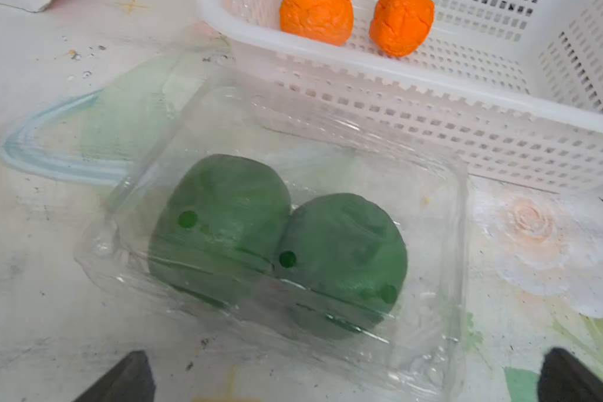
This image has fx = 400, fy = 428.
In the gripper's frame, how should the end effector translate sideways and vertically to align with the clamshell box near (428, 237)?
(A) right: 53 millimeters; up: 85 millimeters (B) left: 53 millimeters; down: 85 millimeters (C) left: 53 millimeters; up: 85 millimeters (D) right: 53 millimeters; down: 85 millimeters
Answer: (D) right: 53 millimeters; down: 85 millimeters
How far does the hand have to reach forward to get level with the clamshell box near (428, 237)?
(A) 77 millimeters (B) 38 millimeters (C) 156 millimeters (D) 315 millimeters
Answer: (C) 156 millimeters
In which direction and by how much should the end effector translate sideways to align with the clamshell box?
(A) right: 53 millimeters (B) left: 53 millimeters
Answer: (A) right: 53 millimeters
